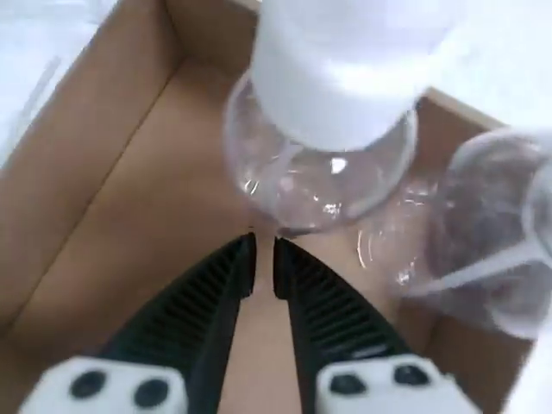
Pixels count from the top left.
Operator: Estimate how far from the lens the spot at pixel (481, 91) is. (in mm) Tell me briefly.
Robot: Estimated at 181 mm.
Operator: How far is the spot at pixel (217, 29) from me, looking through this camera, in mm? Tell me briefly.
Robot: 176 mm, roughly.
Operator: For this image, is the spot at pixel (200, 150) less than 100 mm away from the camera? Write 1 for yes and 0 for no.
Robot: 0
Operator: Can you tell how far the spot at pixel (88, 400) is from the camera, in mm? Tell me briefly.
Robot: Somewhere near 70 mm.
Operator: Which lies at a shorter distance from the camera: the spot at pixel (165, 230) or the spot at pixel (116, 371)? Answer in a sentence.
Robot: The spot at pixel (116, 371) sits closer.
